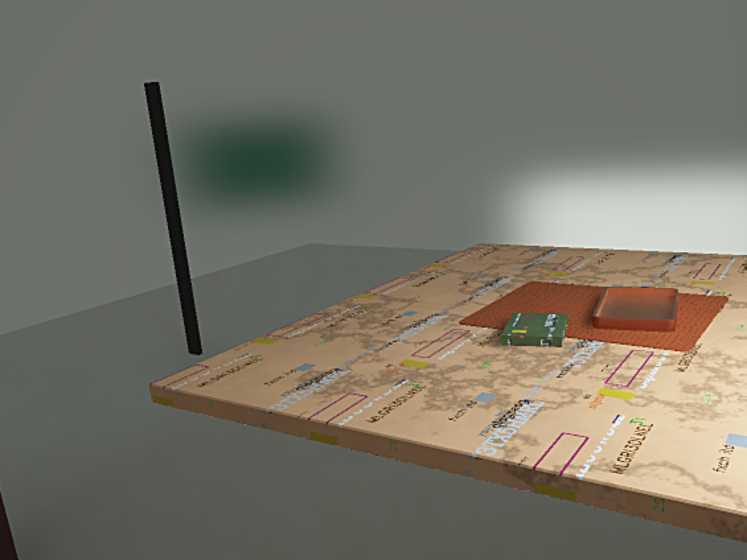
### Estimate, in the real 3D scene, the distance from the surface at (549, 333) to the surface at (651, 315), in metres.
About 0.195 m.

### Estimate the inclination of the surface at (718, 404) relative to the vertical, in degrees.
About 90°.

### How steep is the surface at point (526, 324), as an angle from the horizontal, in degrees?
About 0°.

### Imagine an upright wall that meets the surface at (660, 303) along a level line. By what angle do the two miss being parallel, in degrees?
About 90°.

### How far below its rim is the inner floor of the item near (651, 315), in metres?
About 0.013 m.

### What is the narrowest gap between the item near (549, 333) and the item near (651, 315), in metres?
About 0.037 m.

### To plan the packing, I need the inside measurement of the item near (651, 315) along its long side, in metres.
About 0.175 m.

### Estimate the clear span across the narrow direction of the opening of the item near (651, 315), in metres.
About 0.107 m.

